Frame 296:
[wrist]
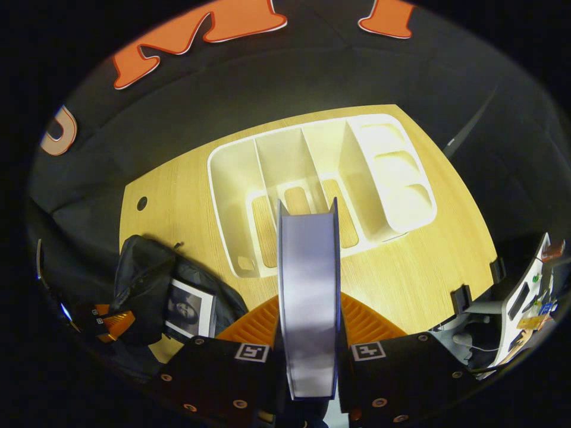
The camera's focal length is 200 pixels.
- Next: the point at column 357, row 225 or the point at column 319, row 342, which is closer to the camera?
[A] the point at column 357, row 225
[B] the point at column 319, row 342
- B
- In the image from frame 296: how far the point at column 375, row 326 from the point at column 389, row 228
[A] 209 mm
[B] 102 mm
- A
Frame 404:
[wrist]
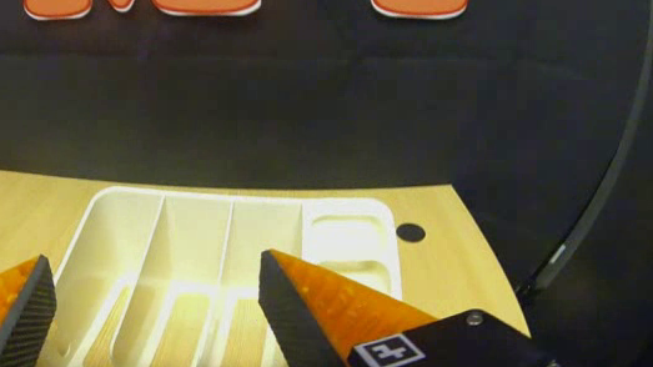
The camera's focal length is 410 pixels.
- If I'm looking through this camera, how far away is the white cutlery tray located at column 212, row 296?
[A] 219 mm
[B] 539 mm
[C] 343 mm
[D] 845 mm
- B
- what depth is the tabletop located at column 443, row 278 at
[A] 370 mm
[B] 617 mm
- B
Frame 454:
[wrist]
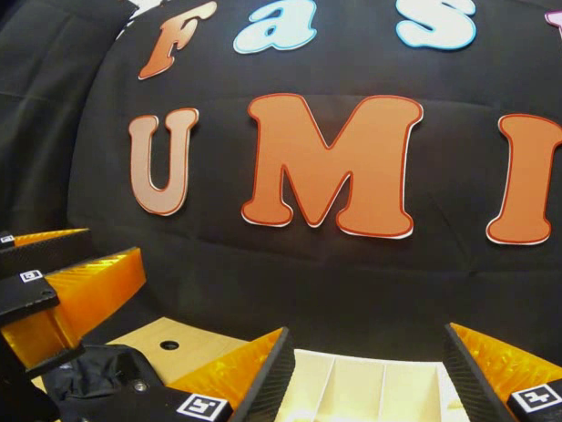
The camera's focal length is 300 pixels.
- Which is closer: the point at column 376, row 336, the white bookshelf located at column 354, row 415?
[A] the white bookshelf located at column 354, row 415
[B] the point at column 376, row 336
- A
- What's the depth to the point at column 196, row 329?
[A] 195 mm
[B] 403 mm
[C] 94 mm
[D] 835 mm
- D
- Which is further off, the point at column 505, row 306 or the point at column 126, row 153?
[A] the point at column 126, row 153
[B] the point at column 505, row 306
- A
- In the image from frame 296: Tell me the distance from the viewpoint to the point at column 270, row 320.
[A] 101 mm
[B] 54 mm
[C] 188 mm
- A
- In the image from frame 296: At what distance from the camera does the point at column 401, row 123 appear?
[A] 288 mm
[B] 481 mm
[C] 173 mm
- B
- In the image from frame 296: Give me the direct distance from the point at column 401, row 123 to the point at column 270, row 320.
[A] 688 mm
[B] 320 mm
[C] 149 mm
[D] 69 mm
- A
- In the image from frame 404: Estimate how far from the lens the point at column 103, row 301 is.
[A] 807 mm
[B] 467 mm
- B
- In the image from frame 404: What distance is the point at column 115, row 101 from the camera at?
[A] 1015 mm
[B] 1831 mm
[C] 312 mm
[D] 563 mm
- D
